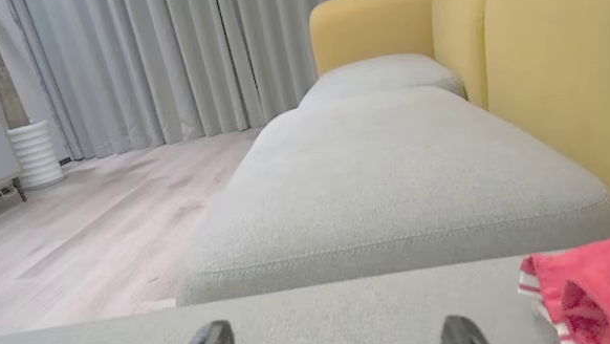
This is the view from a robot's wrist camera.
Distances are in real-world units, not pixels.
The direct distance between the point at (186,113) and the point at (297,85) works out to 0.82 m.
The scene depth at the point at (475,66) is 1.64 m.
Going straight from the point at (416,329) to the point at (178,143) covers 3.78 m.
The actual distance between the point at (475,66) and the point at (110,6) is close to 2.89 m.
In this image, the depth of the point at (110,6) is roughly 3.79 m.
